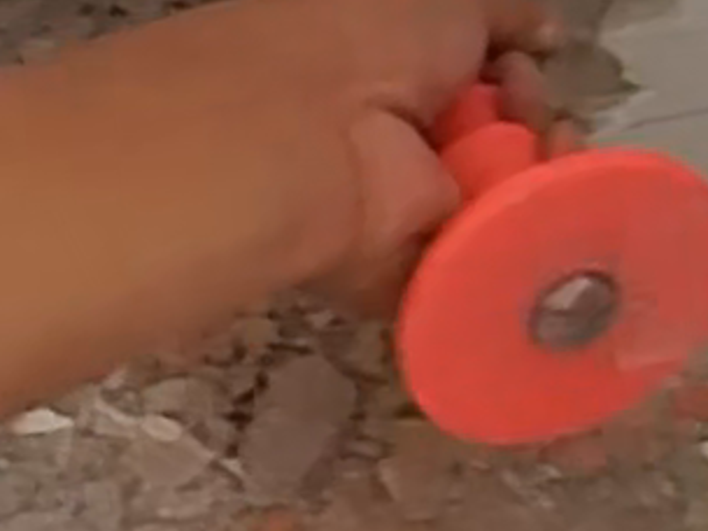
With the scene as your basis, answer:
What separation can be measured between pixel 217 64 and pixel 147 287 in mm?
52

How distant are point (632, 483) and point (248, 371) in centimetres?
12.7

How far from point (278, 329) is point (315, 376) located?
0.070ft

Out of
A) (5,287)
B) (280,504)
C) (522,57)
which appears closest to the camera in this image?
(5,287)

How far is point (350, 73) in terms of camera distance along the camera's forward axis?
365mm

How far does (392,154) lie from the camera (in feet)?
1.193

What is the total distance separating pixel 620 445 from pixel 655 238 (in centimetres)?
18.2

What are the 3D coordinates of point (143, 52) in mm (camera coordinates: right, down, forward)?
(-43, -44, 356)

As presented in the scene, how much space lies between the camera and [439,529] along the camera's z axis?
0.521 m

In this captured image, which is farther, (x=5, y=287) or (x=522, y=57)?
(x=522, y=57)

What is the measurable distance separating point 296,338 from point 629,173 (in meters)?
0.221

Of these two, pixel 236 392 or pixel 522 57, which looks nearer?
pixel 522 57

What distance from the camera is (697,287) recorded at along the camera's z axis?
0.387m

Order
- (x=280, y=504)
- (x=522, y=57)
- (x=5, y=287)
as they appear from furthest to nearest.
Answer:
(x=280, y=504) > (x=522, y=57) > (x=5, y=287)

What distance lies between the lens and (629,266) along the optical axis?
1.226 ft

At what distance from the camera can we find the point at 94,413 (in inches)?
21.78

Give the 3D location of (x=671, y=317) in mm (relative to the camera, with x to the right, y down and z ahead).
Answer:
(72, 12, 390)

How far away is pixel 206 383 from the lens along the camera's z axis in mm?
552

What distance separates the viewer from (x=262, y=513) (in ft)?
1.727

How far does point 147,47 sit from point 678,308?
132 mm

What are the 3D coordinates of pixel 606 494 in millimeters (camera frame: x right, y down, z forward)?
(78, 71, 529)

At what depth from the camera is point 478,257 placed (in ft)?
1.175
